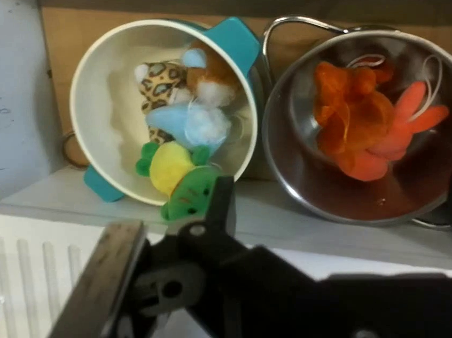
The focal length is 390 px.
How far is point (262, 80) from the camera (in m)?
0.28
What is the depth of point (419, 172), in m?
0.27
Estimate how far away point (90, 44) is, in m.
0.31
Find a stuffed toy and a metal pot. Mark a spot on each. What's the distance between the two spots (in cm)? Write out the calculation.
Stuffed toy: pixel (161, 75), depth ~ 27.3 cm
Metal pot: pixel (382, 202), depth ~ 26.5 cm
Offset in the image plane ~ 17.5 cm
Depth offset = 27.3 - 26.5 = 0.8 cm
Distance = sqrt(offset in the image plane**2 + depth offset**2) = sqrt(17.5**2 + 0.8**2) = 17.5 cm
